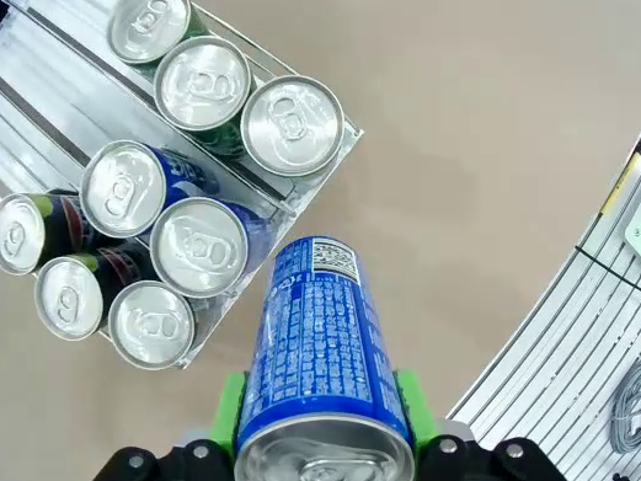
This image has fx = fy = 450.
**Question:** The dispenser seen at x=63, y=105 from the spot at x=448, y=177, distance, in mm? Roughly is fine. Spell it out.
**Answer:** three hundred fifty-one millimetres

**Question:** For this image, determine the depth of the dispenser seen at x=63, y=105. Use mm. Roughly is fine. Spell it out.
**Answer:** three hundred forty-six millimetres

**Question:** What is the distance between the camera and the spot at x=67, y=480, in mm? Roughly is fine. Spell it out.
**Answer:** three hundred eighty millimetres

**Question:** What's the z-distance of the spot at x=116, y=410 from the camera, in mm? Roughly is fine. Spell it out.
**Answer:** three hundred seventy-four millimetres

**Question:** distance from camera to the spot at x=543, y=16, in mm? Roughly is fine. Spell it out.
**Answer:** three hundred fifty-two millimetres

**Question:** What is the depth value of the spot at x=9, y=118, in mm? Roughly is fine. Spell it out.
**Answer:** three hundred forty-five millimetres

